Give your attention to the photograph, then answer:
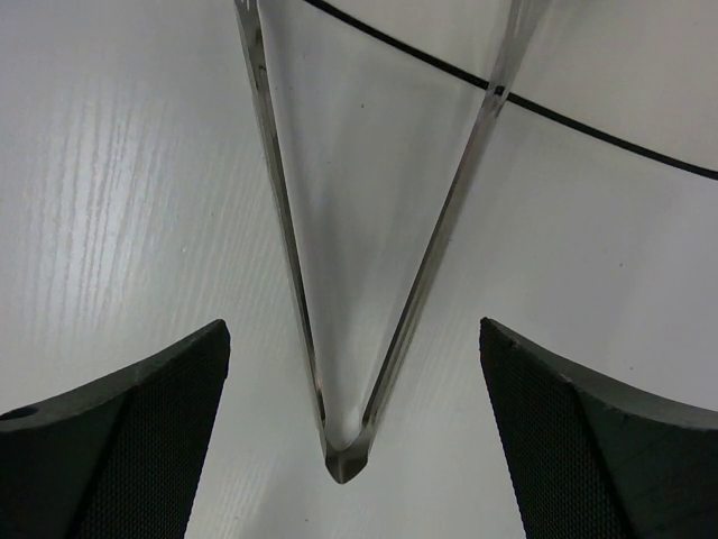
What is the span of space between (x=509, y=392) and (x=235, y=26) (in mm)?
177

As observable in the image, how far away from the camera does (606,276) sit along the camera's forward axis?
0.238 meters

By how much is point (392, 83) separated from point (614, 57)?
105 mm

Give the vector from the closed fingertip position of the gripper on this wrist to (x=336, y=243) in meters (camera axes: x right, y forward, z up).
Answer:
(-0.008, 0.064, 0.034)

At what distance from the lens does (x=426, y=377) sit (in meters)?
0.239

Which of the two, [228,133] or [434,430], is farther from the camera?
[434,430]

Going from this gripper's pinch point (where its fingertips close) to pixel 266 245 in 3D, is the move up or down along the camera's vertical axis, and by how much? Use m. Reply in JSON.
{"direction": "up", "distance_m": 0.033}

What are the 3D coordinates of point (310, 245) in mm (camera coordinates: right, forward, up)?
(-23, 212, 12)

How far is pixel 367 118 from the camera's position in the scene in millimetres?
201

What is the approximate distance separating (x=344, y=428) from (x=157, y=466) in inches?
6.05

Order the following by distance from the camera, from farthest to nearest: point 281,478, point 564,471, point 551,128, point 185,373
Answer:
point 281,478
point 551,128
point 185,373
point 564,471

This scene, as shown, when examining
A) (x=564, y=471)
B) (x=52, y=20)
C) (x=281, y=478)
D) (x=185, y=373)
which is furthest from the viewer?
(x=281, y=478)

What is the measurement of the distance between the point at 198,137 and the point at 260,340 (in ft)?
0.329

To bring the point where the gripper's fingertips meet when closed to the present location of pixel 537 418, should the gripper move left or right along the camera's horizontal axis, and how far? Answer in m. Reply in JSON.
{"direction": "right", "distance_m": 0.044}

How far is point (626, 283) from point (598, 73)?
0.369 ft

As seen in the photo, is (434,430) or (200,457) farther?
(434,430)

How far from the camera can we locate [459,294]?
0.751 feet

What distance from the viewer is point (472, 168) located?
0.699 feet

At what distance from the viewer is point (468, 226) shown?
0.220m

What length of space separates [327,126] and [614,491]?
0.172 metres

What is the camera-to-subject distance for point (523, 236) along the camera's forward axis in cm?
22.6

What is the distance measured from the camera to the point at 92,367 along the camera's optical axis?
212 mm

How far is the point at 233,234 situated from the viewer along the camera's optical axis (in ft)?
0.674

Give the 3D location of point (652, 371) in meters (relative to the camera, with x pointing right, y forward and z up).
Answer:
(0.176, 0.259, -0.060)

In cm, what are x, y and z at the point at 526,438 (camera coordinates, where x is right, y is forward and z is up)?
(4.2, 10.9, -4.2)

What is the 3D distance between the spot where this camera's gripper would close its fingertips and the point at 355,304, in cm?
7.4

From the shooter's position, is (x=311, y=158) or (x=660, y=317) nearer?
(x=311, y=158)
